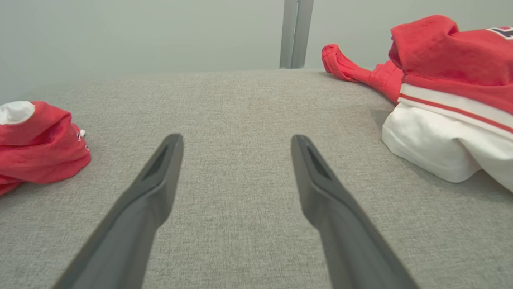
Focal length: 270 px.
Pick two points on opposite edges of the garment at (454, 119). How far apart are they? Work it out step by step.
Actual span ≈ 12.4 cm
Edges: (448, 179), (464, 31)
Apparent span = √((464 - 448)² + (179 - 31)²) = 149 px
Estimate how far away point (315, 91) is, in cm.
36.4
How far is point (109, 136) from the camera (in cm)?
29.6
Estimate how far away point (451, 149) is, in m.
0.21
